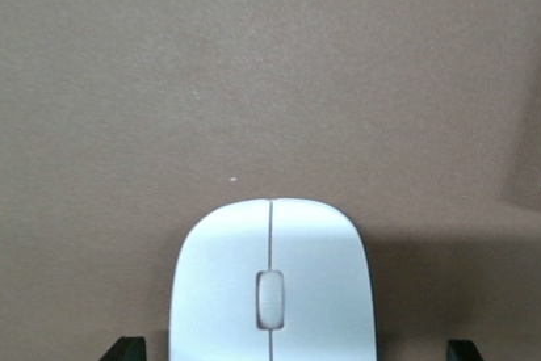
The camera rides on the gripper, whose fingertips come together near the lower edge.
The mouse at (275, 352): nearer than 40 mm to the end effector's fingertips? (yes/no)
yes
